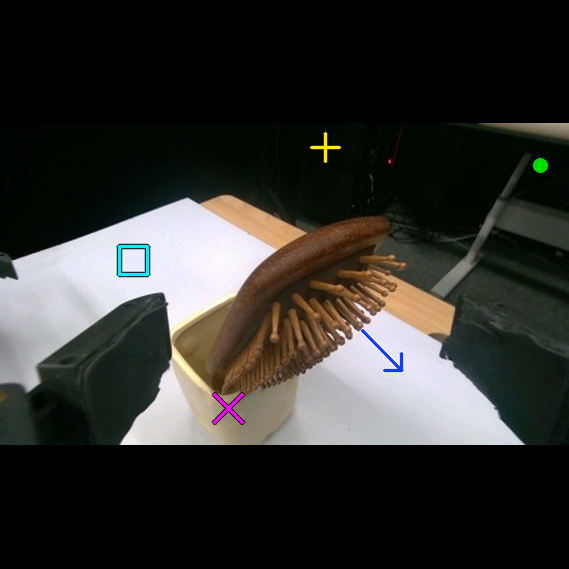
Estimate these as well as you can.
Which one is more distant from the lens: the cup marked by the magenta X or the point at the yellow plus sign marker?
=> the point at the yellow plus sign marker
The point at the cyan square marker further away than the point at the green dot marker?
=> no
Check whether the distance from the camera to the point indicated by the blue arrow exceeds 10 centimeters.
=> yes
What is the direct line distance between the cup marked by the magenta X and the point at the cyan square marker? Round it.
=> about 36 centimeters
